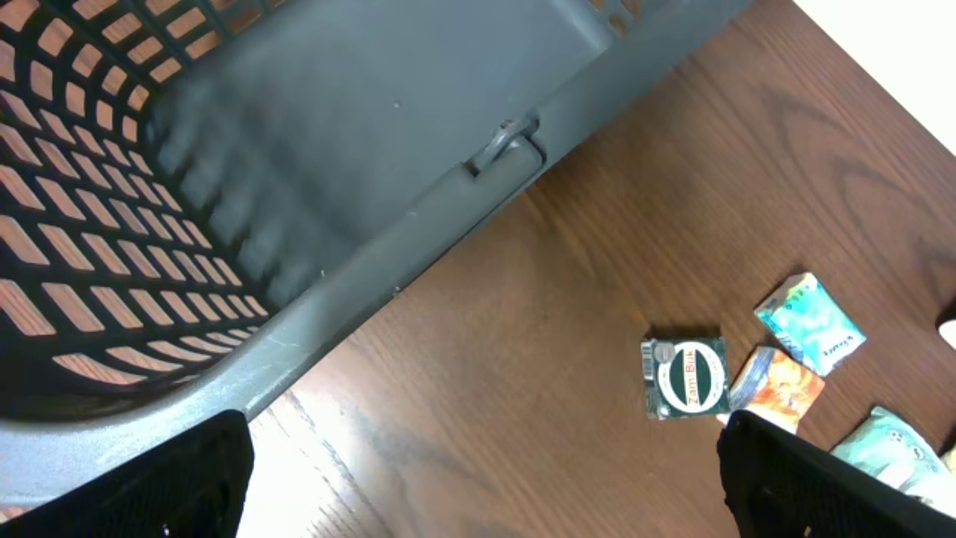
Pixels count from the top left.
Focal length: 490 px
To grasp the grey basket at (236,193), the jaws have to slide left.
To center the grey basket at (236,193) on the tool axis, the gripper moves 18.8 centimeters left and 3.8 centimeters down.
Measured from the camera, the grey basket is 37.0 centimeters away.
